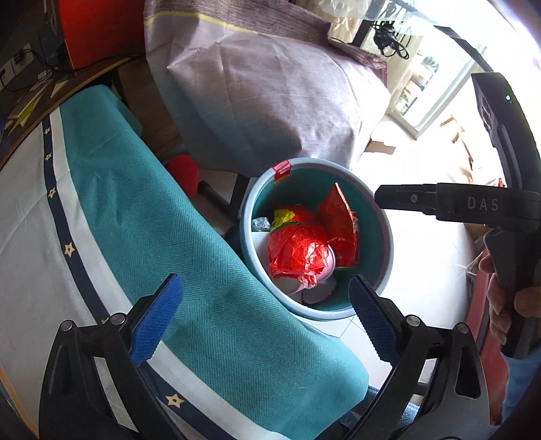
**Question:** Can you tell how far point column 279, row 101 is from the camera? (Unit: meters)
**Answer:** 0.294 m

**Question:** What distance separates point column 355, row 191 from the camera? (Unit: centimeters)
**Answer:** 32.4 cm

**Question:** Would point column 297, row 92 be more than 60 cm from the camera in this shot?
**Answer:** no

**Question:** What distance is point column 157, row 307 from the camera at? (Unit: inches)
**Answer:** 3.2 in

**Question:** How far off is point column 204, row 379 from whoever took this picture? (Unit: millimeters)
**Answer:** 132 mm

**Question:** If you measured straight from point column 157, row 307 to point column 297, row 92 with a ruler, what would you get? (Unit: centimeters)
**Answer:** 35.5 cm

